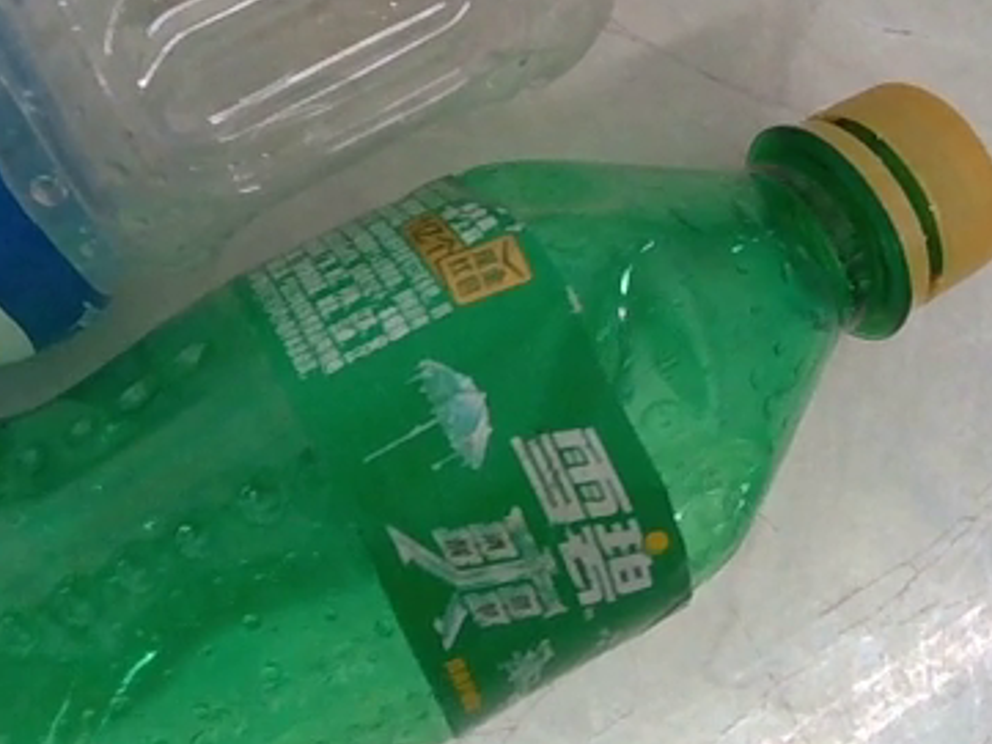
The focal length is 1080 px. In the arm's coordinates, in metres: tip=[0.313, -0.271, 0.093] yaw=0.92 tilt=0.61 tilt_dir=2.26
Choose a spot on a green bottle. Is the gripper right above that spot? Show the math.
Green bottle: at (460, 443)
Going straight down, the gripper lands at: (455, 629)
Gap right in the picture ≈ 0.000 m
Gap up in the picture ≈ 0.019 m
Picture right, in the arm's axes = (cos(yaw), sin(yaw)) = (cos(0.92), sin(0.92)) = (0.606, 0.796)
Picture up, in the arm's axes = (-sin(yaw), cos(yaw)) = (-0.796, 0.606)
Move = gap right × picture right + gap up × picture up = 0.000 × (0.606, 0.796) + 0.019 × (-0.796, 0.606) = (-0.015, 0.012) m
Target = tip + move = (0.313, -0.271) + (-0.015, 0.012) = (0.298, -0.259) m
Distance to move = √((-0.015)² + 0.012²) = 0.019 m
Lined up (within 0.02 m)? 0.019 < 0.02, so yes
